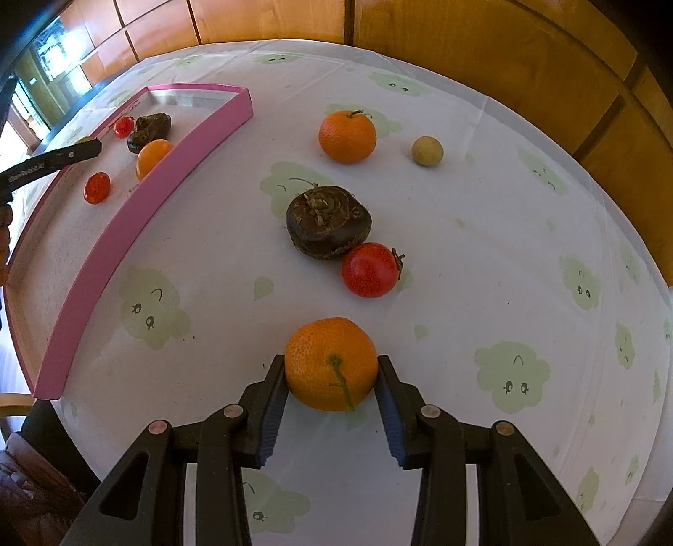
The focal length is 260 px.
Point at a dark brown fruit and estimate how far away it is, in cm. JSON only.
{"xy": [328, 222], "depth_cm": 12.6}
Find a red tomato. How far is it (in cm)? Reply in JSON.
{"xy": [370, 270], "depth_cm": 12.2}
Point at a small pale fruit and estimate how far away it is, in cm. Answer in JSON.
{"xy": [426, 150], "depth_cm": 15.6}
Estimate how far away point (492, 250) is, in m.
0.149
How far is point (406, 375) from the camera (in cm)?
12.5
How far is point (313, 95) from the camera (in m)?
0.195
